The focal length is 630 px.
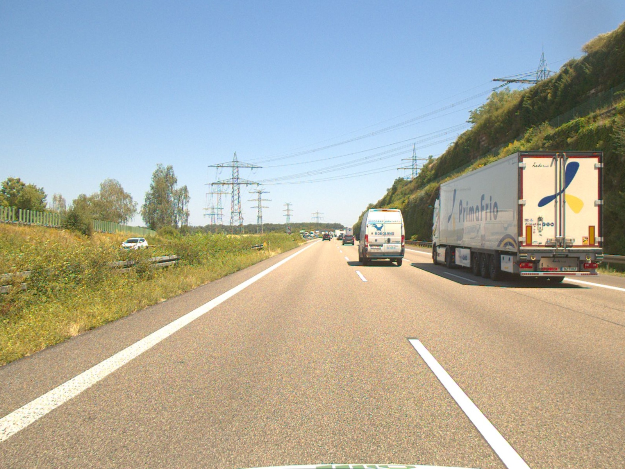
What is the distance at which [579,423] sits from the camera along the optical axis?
16.9 ft

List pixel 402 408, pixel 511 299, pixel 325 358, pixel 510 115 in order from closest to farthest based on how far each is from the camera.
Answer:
pixel 402 408 → pixel 325 358 → pixel 511 299 → pixel 510 115

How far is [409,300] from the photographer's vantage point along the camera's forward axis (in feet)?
48.8

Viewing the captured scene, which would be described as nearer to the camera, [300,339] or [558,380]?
[558,380]

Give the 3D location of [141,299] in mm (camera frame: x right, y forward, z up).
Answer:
(-3590, 13412, -1312)

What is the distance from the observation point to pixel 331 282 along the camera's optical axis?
20300mm

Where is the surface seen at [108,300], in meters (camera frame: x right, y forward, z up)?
(-4.05, 12.68, -1.25)

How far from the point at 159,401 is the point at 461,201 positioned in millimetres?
23070

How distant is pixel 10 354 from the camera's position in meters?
7.68

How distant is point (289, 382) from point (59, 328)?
176 inches

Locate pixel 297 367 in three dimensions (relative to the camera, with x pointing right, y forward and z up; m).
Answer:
(-0.17, 7.24, -1.46)

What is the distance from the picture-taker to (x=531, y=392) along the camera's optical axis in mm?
6184

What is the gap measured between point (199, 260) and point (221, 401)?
19150 millimetres

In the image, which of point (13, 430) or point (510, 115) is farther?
point (510, 115)

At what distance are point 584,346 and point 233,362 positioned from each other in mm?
4842

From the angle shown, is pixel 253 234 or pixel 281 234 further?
pixel 281 234

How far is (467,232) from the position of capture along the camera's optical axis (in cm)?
2618

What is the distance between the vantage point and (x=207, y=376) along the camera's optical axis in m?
6.88

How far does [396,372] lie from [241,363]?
184cm

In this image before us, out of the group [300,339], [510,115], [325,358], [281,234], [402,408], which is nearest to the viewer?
[402,408]

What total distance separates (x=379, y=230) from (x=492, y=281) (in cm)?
995

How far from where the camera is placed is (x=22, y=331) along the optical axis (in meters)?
8.84

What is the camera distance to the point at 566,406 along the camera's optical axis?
18.7 feet
